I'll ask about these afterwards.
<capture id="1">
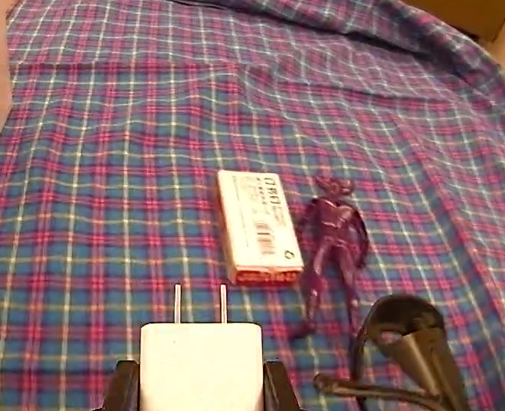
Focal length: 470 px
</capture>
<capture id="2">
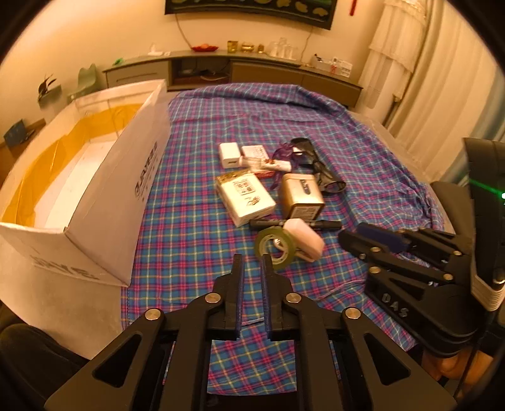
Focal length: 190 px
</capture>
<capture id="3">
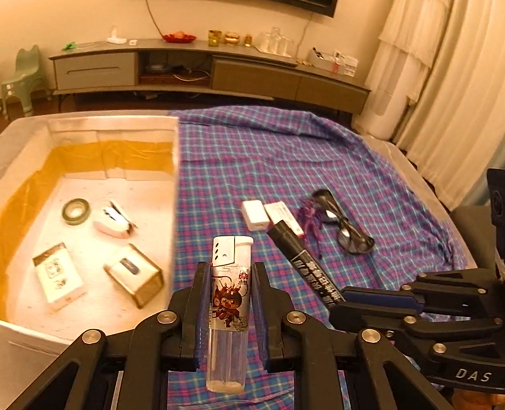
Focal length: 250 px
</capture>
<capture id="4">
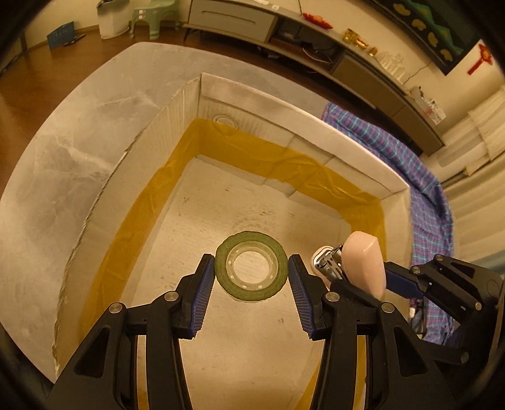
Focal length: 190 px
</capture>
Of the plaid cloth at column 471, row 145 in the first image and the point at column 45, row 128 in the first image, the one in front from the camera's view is the point at column 45, row 128 in the first image.
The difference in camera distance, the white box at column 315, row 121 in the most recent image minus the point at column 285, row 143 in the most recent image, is -32 mm.
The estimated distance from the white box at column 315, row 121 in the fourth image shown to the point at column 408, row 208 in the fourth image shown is 128 mm.
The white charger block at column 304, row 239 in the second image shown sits 203 mm from the camera.
